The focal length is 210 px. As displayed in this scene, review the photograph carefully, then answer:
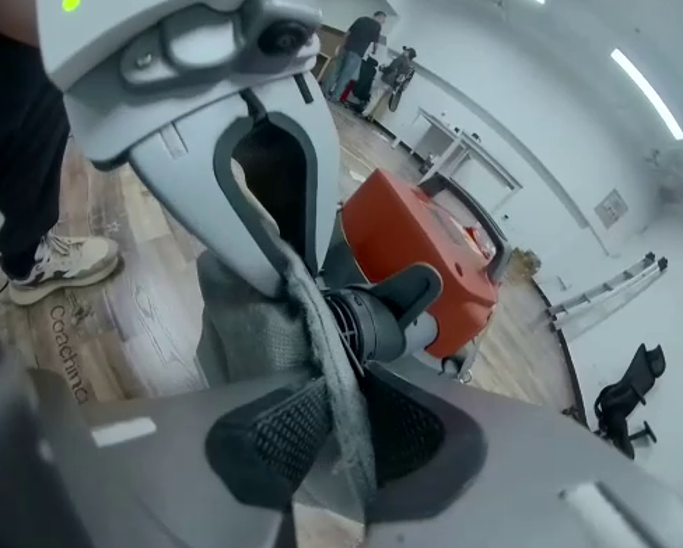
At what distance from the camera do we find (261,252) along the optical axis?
100 mm

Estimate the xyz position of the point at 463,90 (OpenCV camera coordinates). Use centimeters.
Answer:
(214.4, -324.5, 262.9)

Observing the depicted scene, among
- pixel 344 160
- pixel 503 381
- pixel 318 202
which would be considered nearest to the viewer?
pixel 318 202

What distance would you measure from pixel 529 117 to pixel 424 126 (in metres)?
1.930

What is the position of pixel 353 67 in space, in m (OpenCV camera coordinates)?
(0.154, -3.518, 2.704)

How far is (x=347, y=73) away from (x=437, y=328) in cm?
438.5

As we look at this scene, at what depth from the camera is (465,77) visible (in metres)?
2.497

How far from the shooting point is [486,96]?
2464mm

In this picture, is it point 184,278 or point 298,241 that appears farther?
point 184,278

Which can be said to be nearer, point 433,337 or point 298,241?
point 298,241

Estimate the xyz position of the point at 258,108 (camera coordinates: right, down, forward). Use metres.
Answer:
(-0.040, -0.077, 0.080)

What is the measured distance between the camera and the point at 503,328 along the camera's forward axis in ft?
4.118

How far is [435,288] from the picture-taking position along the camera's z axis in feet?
0.399

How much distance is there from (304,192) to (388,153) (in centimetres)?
294.2

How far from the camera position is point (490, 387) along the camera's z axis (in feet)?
2.679

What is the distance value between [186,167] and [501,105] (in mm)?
4566

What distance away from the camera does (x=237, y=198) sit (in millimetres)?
84

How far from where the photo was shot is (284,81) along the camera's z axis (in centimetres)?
7.9

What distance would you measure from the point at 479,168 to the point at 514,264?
1.771m

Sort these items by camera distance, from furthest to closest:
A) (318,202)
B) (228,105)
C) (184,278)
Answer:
1. (184,278)
2. (318,202)
3. (228,105)

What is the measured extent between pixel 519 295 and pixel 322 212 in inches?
115.93

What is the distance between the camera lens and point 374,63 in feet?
9.718

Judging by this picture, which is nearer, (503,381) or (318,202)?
(318,202)
